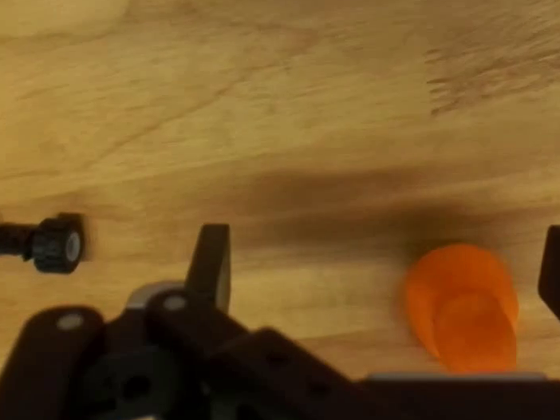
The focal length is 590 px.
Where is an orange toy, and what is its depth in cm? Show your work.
Location: (459, 290)
Opposite edges: (405, 308), (518, 308)
Apparent size = 518 - 405 = 113 px
Actual size: about 3.6 cm
Depth = focal length * actual size / apparent size = 590 * 3.6 / 113 = 18.8 cm
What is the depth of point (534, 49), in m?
0.19
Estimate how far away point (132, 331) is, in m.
0.11
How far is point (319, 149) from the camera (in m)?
0.21
